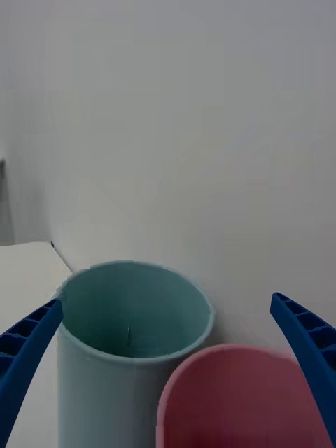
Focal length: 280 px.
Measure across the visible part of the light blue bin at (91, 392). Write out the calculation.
True size ≈ 12.5 cm
Edges: (57, 354), (190, 354)
Size in the image = 190 − 57 = 133 px
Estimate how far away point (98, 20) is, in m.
0.453
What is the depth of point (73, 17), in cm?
52.2
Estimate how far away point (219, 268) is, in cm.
32.2
